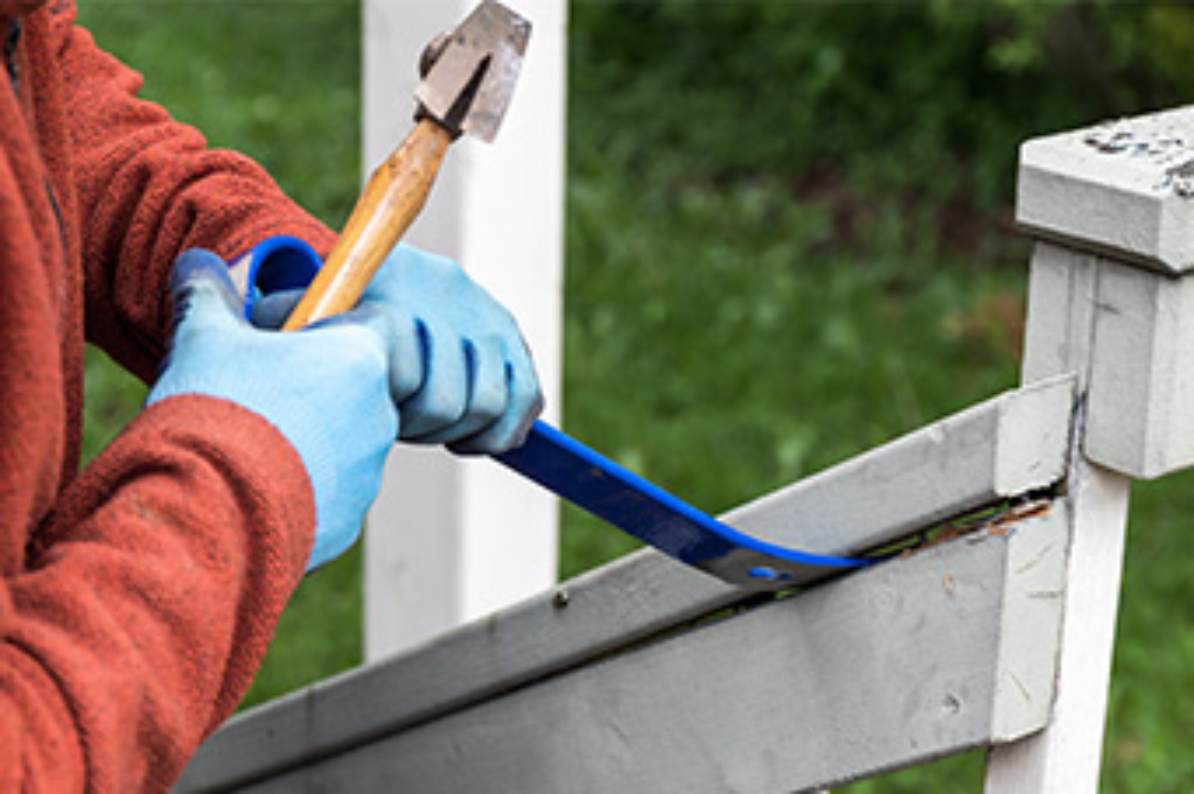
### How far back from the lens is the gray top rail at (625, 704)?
164 centimetres

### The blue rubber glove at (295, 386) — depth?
145 centimetres

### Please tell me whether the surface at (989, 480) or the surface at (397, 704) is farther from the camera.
The surface at (397, 704)

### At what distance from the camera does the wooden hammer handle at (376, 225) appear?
152 centimetres

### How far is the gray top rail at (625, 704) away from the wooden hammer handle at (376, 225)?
29 centimetres

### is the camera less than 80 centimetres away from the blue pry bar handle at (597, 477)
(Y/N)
N

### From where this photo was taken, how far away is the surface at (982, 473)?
145 centimetres

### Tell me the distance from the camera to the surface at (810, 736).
156 centimetres

